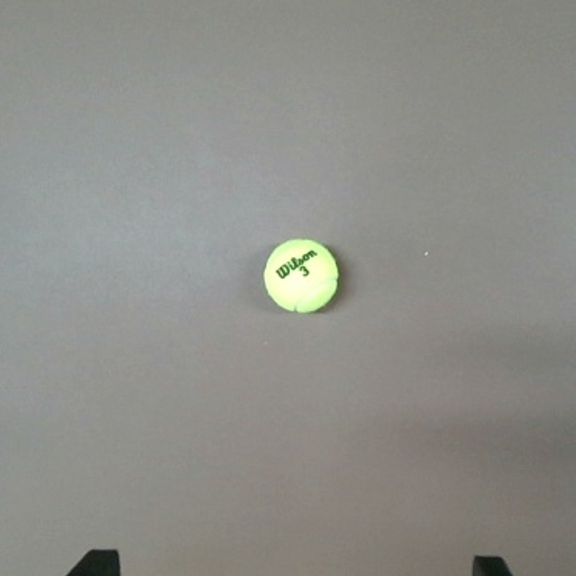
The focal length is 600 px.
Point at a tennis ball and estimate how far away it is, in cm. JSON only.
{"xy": [301, 271], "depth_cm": 53.5}
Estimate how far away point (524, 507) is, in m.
0.618
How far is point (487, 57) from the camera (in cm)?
55.9
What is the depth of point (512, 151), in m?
0.570
